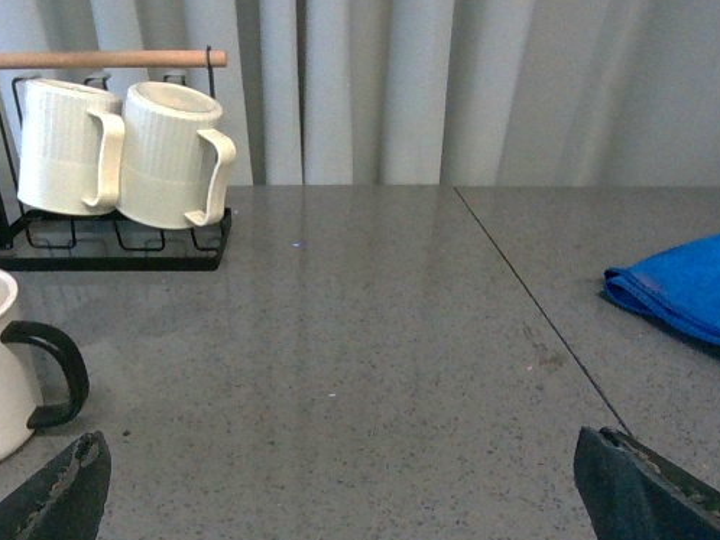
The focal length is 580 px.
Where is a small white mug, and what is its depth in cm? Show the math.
Position in the image: (73, 126)
Edges: (67, 213), (75, 84)
Size in pixels = sqrt((75 - 67)^2 + (213 - 84)^2) = 129 px
True size: about 10.4 cm
Depth = focal length * true size / size in pixels = 580 * 10.4 / 129 = 46.8 cm
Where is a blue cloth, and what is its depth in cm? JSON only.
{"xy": [687, 285], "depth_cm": 43.9}
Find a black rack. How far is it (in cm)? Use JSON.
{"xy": [44, 241], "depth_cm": 59.2}
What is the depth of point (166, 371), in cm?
39.3
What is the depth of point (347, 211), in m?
0.661
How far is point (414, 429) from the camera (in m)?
0.339
